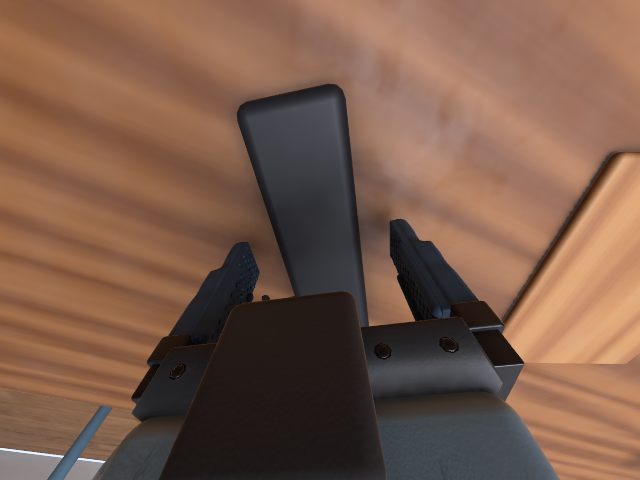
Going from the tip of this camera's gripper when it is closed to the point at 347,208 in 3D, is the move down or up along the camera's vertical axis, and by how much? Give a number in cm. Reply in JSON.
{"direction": "up", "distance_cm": 2.6}

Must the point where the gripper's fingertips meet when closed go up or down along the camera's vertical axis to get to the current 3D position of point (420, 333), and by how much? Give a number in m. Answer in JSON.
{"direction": "down", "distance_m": 0.021}

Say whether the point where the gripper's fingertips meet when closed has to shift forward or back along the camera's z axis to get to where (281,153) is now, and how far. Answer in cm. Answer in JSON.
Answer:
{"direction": "back", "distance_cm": 3.1}

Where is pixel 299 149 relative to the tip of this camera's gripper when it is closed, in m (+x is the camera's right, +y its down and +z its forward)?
(-0.011, -0.056, -0.033)

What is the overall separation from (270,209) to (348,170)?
0.178 ft

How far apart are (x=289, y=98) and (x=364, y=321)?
17.6cm

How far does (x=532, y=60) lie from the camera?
0.119 metres

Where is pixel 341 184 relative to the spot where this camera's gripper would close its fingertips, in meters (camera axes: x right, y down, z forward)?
(0.013, -0.039, -0.022)

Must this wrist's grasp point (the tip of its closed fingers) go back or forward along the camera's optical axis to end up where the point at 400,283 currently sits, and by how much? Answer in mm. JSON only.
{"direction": "back", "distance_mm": 28}

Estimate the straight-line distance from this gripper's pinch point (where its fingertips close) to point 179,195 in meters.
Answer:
0.105

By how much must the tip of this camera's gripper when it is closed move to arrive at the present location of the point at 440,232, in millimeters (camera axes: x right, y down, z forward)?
(92, -11, 15)

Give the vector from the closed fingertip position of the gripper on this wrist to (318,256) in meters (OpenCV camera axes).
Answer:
(-0.001, 0.006, 0.005)

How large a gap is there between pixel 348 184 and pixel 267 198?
5.1 cm

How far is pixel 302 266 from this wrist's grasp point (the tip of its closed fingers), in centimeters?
2.2

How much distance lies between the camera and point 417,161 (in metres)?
0.146

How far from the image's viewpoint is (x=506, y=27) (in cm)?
11.3

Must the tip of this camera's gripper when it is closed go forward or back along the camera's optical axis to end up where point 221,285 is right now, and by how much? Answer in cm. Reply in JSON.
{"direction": "back", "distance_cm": 4.1}

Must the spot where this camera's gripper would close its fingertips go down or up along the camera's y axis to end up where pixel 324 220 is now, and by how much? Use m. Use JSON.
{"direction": "up", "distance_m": 0.018}

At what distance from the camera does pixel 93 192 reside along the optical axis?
158mm

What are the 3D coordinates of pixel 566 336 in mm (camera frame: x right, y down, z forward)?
(244, 96, 225)
